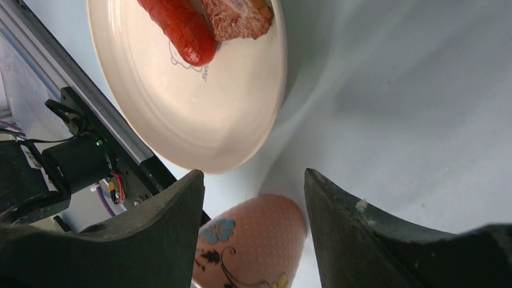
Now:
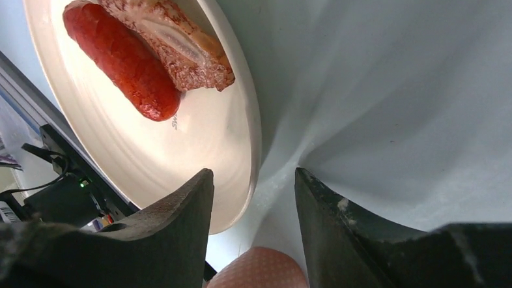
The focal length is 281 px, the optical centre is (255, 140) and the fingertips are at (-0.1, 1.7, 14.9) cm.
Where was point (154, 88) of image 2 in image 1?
[198, 35]
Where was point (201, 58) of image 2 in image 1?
[244, 9]
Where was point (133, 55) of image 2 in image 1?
[184, 7]
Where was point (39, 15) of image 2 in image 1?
out of view
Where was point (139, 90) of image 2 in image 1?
[186, 35]
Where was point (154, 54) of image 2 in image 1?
[201, 7]
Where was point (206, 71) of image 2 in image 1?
[246, 21]
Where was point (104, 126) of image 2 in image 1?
[134, 79]
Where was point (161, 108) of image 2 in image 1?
[201, 52]
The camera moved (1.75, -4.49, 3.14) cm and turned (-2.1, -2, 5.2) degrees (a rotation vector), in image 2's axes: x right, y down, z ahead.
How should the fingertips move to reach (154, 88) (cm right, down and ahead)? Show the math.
Match in image 1: (198, 35)
Lens distortion: small
Without the rotation = (198, 35) rotated by (2.1, 2, -5.2) degrees = (198, 29)
Shift in y = 29 - 88 = -59 px
Pixels from centre = 29 - 140 = -111 px
Depth = (focal length * move down - pixels from centre * move ahead) / shift = (281 * (-4.49) - (-111) * 3.14) / (-59) = (-1261.69 - (-348.54)) / (-59) = -913.15 / (-59) = 15.5 cm
Right of the camera = (x - centre x) * depth / focal length = (154 - 255) * 15.5 / 281 = -5.6 cm
Down from the camera = (y - centre y) * depth / focal length = (88 - 140) * 15.5 / 281 = -2.9 cm
From the fingertips = (right, down, depth) - fingertips = (-5.6, -2.9, 15.5) - (-0.1, 1.7, 14.9) = (-5.5, -4.6, 0.6) cm
Between the fingers? no
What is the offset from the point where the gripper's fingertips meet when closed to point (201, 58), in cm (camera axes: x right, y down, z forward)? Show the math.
Match in image 1: (244, 9)
Lens distortion: small
Without the rotation = (244, 9) rotated by (2.1, 2, -5.2) degrees = (241, -2)
Shift in y = -2 - 58 = -60 px
Pixels from centre = -2 - 140 = -142 px
Depth = (focal length * move down - pixels from centre * move ahead) / shift = (281 * (-4.49) - (-142) * 3.14) / (-60) = (-1261.69 - (-445.88)) / (-60) = -815.81 / (-60) = 13.6 cm
Right of the camera = (x - centre x) * depth / focal length = (201 - 255) * 13.6 / 281 = -2.6 cm
Down from the camera = (y - centre y) * depth / focal length = (58 - 140) * 13.6 / 281 = -4.0 cm
From the fingertips = (right, down, depth) - fingertips = (-2.6, -4.0, 13.6) - (-0.1, 1.7, 14.9) = (-2.5, -5.7, -1.3) cm
Between the fingers? no
